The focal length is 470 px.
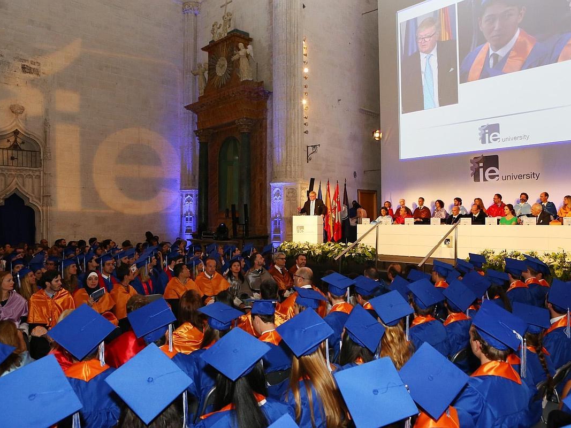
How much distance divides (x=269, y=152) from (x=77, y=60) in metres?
6.35

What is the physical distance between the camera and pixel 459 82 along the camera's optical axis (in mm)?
11417

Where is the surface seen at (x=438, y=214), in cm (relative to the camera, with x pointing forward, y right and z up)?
(1077, 353, -2)

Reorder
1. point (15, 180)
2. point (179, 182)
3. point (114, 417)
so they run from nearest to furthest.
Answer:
point (114, 417) → point (15, 180) → point (179, 182)

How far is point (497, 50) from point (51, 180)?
40.3 feet

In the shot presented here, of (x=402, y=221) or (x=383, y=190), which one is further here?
(x=383, y=190)

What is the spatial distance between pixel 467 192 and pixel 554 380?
9.81m

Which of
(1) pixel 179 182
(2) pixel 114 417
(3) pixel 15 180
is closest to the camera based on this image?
(2) pixel 114 417

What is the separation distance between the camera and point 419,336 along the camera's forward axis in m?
3.86

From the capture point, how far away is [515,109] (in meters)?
10.5

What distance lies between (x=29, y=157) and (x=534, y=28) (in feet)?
44.0

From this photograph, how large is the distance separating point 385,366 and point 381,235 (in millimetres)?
8345

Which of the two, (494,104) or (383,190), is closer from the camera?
(494,104)

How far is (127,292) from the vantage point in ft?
19.5

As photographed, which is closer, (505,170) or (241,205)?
(505,170)

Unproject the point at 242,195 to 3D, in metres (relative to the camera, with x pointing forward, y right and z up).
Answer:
(14.37, -1.30, 0.56)

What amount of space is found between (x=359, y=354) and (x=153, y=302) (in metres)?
1.71

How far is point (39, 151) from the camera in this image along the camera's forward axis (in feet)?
44.4

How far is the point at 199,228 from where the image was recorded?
15.3 meters

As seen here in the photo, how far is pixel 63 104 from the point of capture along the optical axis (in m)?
13.9

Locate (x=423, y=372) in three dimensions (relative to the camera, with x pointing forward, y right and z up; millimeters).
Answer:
(2426, 714, -821)

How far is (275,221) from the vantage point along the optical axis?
43.7 ft

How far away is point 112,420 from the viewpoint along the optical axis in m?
2.80
